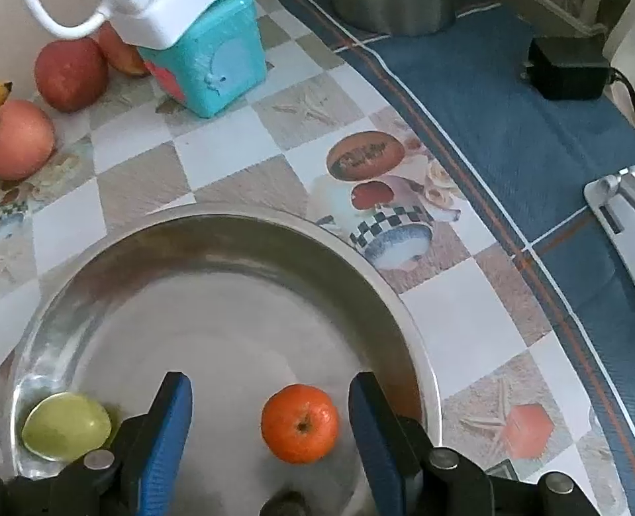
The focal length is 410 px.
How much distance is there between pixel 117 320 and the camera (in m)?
0.224

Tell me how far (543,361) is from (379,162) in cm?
15.8

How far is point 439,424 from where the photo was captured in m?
0.158

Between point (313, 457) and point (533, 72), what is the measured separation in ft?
1.067

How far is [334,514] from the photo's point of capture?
0.172m

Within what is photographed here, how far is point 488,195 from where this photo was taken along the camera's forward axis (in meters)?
0.243

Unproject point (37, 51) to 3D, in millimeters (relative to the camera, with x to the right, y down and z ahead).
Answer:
(-291, -231, 319)

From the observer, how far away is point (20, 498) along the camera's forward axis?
0.057 m

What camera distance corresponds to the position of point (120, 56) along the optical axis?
303 mm

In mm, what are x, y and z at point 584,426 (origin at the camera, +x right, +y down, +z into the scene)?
(152, 89, 176)

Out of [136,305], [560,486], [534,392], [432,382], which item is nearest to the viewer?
[560,486]

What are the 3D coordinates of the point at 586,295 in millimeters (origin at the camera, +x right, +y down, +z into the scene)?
(166, 20, 209)

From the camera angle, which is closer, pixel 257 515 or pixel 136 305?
pixel 257 515

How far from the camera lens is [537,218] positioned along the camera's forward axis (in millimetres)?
234

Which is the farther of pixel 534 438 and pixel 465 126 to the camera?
pixel 465 126

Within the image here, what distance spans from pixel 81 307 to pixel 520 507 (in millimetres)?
238

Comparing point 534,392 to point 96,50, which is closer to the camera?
point 534,392

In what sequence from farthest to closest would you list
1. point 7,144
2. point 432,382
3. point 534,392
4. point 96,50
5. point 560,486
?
point 96,50, point 7,144, point 534,392, point 432,382, point 560,486

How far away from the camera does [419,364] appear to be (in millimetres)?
171

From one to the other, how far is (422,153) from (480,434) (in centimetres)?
17.6

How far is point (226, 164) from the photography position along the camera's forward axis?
27.1 centimetres

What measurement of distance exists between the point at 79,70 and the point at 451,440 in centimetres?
39.9

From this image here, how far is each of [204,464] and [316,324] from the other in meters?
0.096
